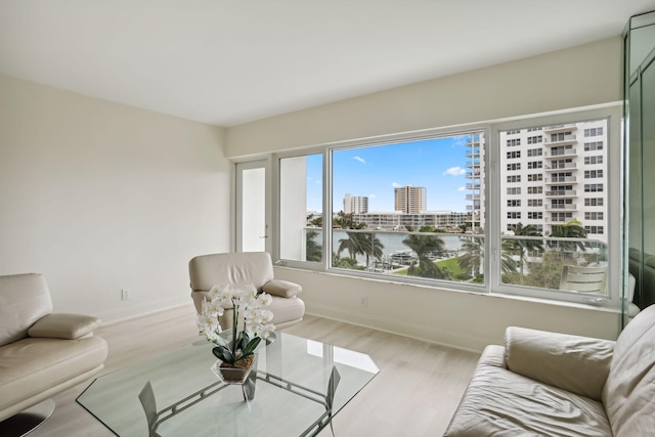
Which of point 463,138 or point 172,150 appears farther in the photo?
point 172,150

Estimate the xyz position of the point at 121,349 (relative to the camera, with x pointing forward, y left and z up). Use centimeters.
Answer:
(297, 192, -122)

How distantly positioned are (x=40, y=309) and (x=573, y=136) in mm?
4337

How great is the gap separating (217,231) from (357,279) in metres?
2.38

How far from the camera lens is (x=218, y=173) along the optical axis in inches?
192

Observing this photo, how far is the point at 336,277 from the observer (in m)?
3.88

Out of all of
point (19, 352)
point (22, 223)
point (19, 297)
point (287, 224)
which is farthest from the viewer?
point (287, 224)

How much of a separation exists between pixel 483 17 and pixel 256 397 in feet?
8.83

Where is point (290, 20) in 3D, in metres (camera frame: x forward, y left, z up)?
(2.16, 0.25, 1.34)

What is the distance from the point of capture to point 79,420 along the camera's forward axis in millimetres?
1949

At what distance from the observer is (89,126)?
11.6 feet

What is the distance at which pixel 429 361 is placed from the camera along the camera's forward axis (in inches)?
107

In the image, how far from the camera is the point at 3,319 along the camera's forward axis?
6.96ft

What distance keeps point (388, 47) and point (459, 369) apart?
2634 millimetres

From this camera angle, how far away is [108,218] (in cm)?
371

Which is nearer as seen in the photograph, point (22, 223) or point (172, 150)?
point (22, 223)

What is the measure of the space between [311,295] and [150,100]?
300 cm

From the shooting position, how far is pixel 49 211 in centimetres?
327

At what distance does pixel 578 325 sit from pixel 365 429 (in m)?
1.91

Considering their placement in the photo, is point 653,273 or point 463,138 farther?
point 463,138

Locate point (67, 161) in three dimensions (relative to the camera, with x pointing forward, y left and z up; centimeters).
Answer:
(339, 276, 61)

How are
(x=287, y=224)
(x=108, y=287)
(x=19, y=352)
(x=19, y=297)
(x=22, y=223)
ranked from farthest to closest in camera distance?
1. (x=287, y=224)
2. (x=108, y=287)
3. (x=22, y=223)
4. (x=19, y=297)
5. (x=19, y=352)

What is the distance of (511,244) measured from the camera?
290cm
